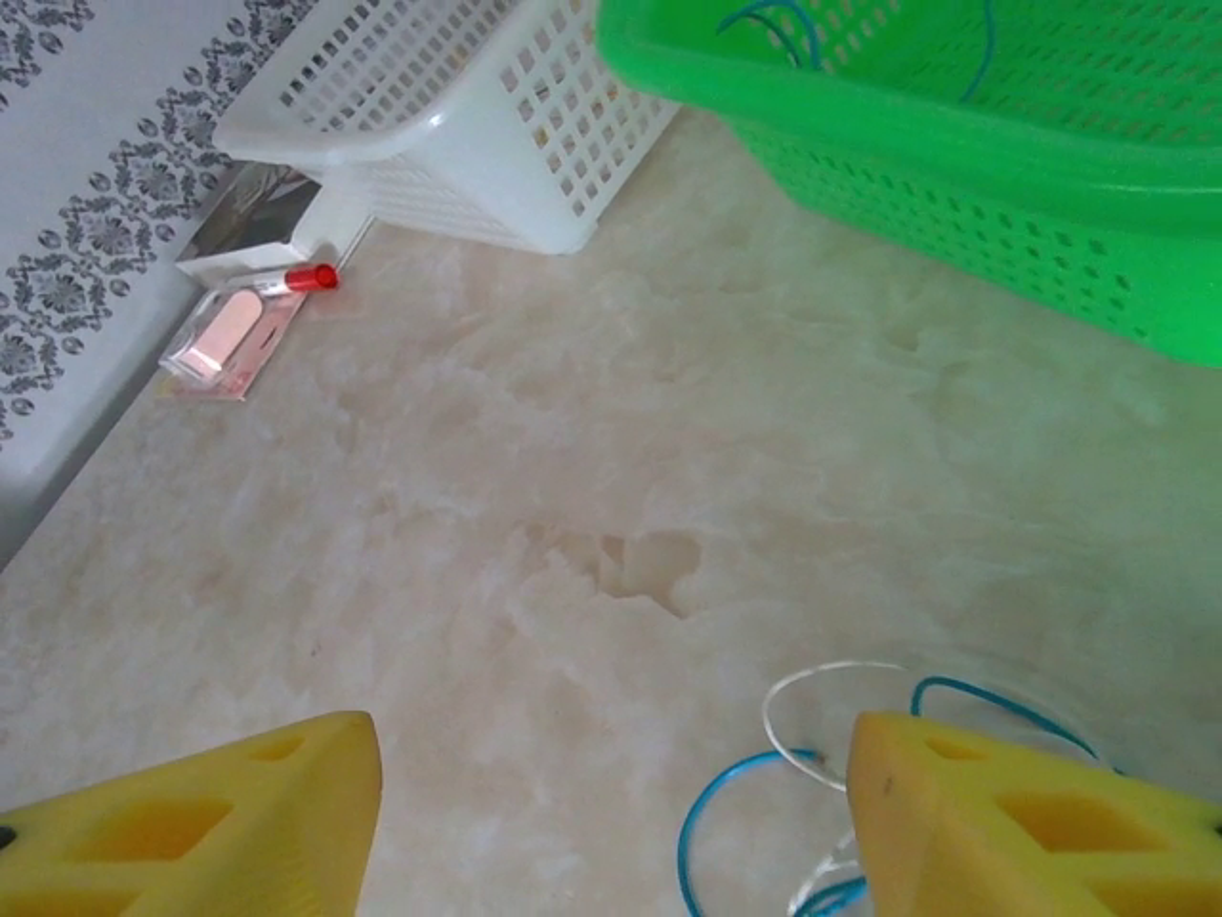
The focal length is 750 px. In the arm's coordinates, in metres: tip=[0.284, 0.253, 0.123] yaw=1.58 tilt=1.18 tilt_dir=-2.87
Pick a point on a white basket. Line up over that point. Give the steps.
White basket: pixel (478, 119)
Going straight down, the gripper lands at: (867, 877)
Gap right in the picture ≈ -0.064 m
Gap up in the picture ≈ 0.237 m
Picture right, in the arm's axes = (cos(yaw), sin(yaw)) = (cos(1.58), sin(1.58)) = (-0.009, 1.000)
Picture up, in the arm's axes = (-sin(yaw), cos(yaw)) = (-1.000, -0.009)
Move = gap right · picture right + gap up · picture up = -0.064 · (-0.009, 1.000) + 0.237 · (-1.000, -0.009) = (-0.236, -0.066) m
Target = tip + move = (0.284, 0.253) + (-0.236, -0.066) = (0.048, 0.187) m
Distance to move = √((-0.236)² + (-0.066)²) = 0.245 m
Lined up already (within 0.02 m)? 0.245 ≥ 0.02, so no
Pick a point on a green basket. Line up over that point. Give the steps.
Green basket: pixel (1066, 182)
Going straight down, the gripper lands at: (867, 877)
Gap right in the picture ≈ 0.078 m
Gap up in the picture ≈ 0.083 m
Picture right, in the arm's axes = (cos(yaw), sin(yaw)) = (cos(1.58), sin(1.58)) = (-0.009, 1.000)
Picture up, in the arm's axes = (-sin(yaw), cos(yaw)) = (-1.000, -0.009)
Move = gap right · picture right + gap up · picture up = 0.078 · (-0.009, 1.000) + 0.083 · (-1.000, -0.009) = (-0.084, 0.077) m
Target = tip + move = (0.284, 0.253) + (-0.084, 0.077) = (0.200, 0.330) m
Distance to move = √((-0.084)² + 0.077²) = 0.114 m
Lined up already (within 0.02 m)? 0.114 ≥ 0.02, so no
